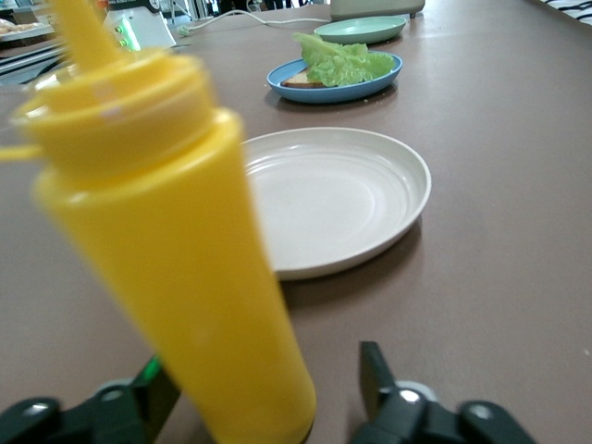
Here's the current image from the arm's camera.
Can you tell how far the leaning yellow squeeze bottle seen at column 177, row 260 is from the camera? Tell me briefly. About 7.6 centimetres from the camera.
Can you tell how far the surface at column 326, row 55 is from the camera? Tell me briefly. About 50.7 centimetres from the camera.
Can you tell how far the surface at column 505, row 341 is from the camera? Tell me briefly. About 17.6 centimetres from the camera.
Can you tell how far the surface at column 559, row 17 is from the camera? Tell me briefly. About 73.1 centimetres from the camera.
